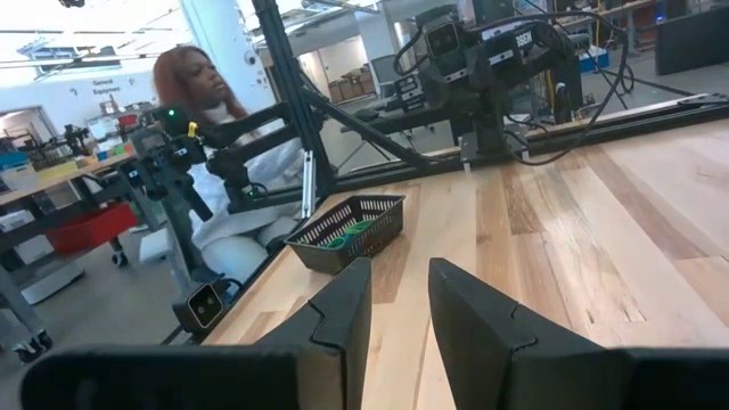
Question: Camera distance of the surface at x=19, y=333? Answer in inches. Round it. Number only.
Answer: 86

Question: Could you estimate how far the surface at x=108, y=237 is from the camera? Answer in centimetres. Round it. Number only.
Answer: 284

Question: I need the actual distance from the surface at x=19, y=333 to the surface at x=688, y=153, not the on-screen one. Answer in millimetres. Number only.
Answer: 3151

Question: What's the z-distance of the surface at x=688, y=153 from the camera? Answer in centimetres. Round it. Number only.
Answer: 52

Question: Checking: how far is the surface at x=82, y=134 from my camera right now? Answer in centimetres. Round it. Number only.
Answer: 322

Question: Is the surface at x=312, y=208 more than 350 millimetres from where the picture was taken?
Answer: Yes.

